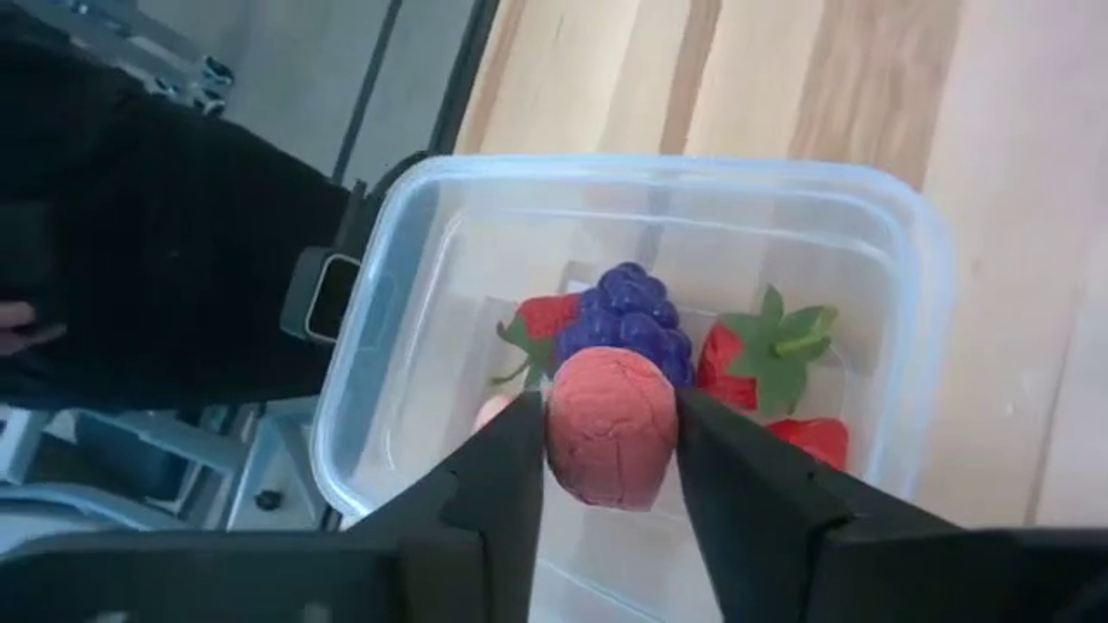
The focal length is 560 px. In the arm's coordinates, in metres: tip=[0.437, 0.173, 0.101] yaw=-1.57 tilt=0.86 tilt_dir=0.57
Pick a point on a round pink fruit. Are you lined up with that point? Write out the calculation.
Round pink fruit: pixel (608, 424)
Spot straight below the gripper: (612, 409)
Gap right in the image ~ 0.005 m
Gap up in the image ~ -0.004 m
Image right, in the arm's axes = (cos(yaw), sin(yaw)) = (cos(-1.57), sin(-1.57)) = (0.001, -1.000)
Image up, in the arm's axes = (-sin(yaw), cos(yaw)) = (1.000, 0.001)
Move = gap right * image right + gap up * image up = 0.005 * (0.001, -1.000) + (-0.004) * (1.000, 0.001) = (-0.004, -0.005) m
Goal = tip + move = (0.437, 0.173) + (-0.004, -0.005) = (0.433, 0.168) m
Length of the move = sqrt((-0.004)**2 + (-0.005)**2) = 0.006 m
Lined up (within 0.02 m)? 0.006 < 0.02, so yes
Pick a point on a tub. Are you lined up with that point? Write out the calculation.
Tub: pixel (901, 329)
Spot straight below the gripper: (612, 409)
Gap right in the image ~ 0.050 m
Gap up in the image ~ 0.015 m
Image right, in the arm's axes = (cos(yaw), sin(yaw)) = (cos(-1.57), sin(-1.57)) = (0.001, -1.000)
Image up, in the arm's axes = (-sin(yaw), cos(yaw)) = (1.000, 0.001)
Move = gap right * image right + gap up * image up = 0.050 * (0.001, -1.000) + 0.015 * (1.000, 0.001) = (0.015, -0.050) m
Goal = tip + move = (0.437, 0.173) + (0.015, -0.050) = (0.452, 0.123) m
Length of the move = sqrt(0.015**2 + (-0.050)**2) = 0.052 m
Lined up (within 0.02 m)? 0.052 >= 0.02, so no
